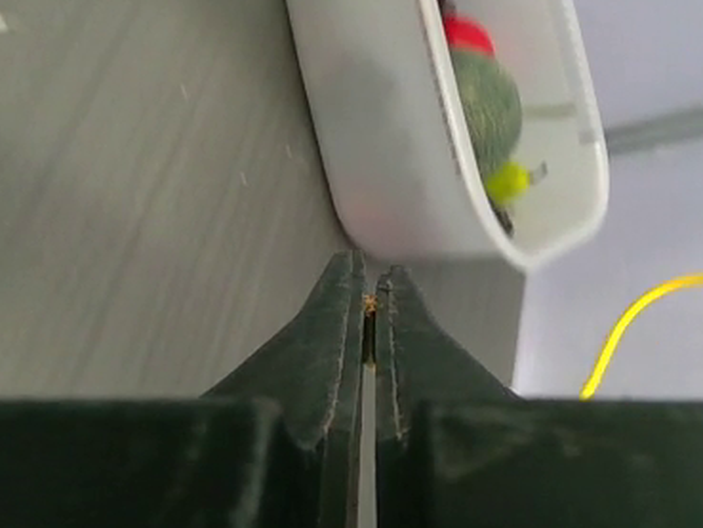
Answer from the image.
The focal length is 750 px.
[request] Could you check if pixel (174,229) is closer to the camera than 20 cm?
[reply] no
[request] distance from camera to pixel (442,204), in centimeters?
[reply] ~52 cm
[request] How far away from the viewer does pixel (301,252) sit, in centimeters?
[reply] ~57 cm
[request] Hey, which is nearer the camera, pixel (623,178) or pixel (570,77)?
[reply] pixel (570,77)
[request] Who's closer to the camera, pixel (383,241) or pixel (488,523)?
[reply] pixel (488,523)
